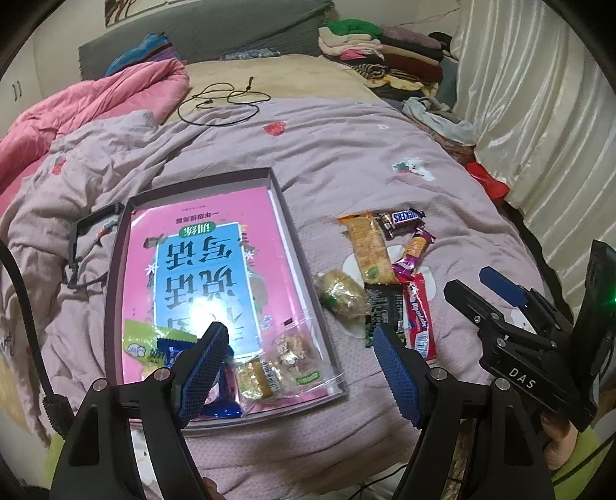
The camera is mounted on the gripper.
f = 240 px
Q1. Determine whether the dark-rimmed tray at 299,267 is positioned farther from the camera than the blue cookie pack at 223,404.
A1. yes

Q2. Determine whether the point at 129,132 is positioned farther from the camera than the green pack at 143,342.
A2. yes

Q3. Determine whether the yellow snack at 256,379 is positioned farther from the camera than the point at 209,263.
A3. no

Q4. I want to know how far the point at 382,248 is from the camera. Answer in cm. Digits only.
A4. 26.8

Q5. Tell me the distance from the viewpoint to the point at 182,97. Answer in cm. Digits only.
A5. 63.6

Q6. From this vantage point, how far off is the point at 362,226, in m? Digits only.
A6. 0.275

